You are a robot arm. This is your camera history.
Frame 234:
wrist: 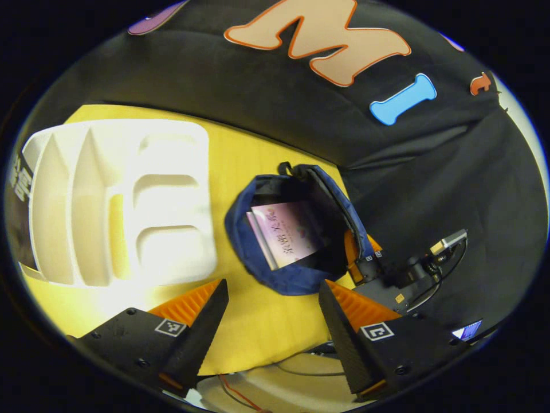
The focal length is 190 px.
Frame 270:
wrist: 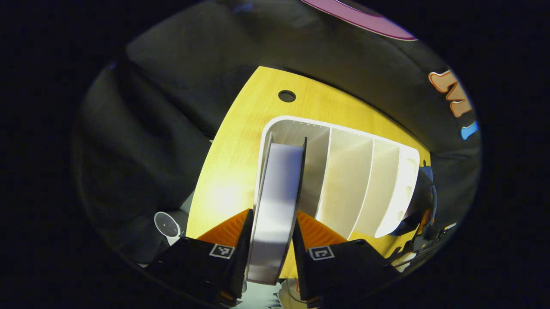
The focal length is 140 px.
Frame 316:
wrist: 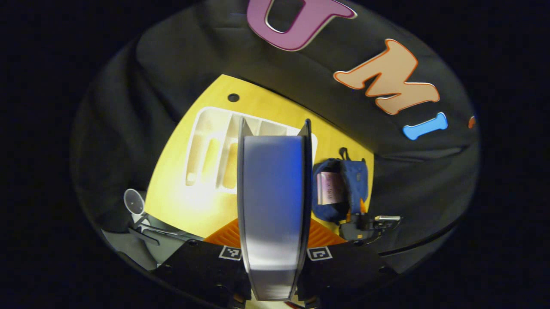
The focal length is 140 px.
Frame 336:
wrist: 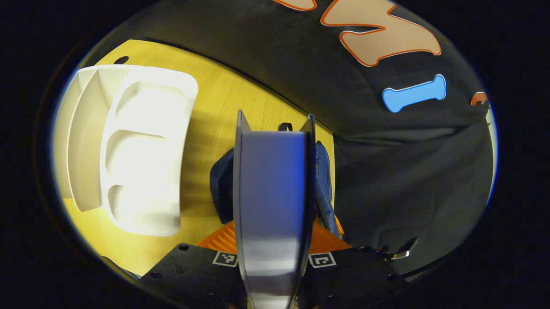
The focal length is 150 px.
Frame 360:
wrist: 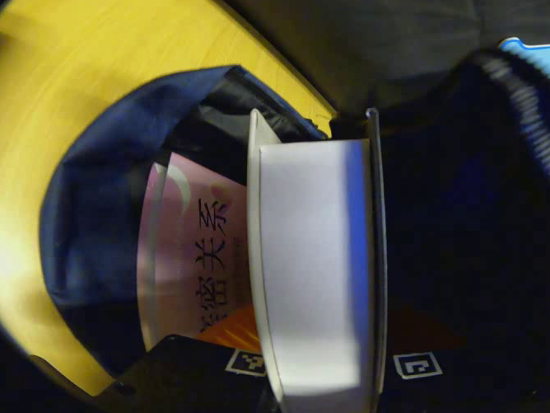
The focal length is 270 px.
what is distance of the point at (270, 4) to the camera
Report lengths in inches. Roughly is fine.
10
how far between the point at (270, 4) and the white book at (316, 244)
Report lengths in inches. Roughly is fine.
15
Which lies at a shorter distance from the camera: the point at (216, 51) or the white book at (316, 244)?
white book at (316, 244)
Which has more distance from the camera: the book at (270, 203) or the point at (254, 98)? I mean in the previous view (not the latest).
point at (254, 98)
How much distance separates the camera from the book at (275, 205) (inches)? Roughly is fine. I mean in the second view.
4
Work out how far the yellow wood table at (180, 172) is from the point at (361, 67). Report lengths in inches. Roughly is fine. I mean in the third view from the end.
27
